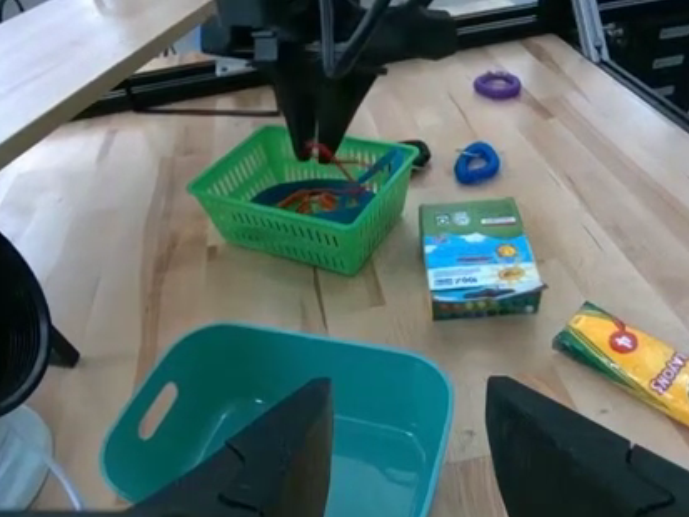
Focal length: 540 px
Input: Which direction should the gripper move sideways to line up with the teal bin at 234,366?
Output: left
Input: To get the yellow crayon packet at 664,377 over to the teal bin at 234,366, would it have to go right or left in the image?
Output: left
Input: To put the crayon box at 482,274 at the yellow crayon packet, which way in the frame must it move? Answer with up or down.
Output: down
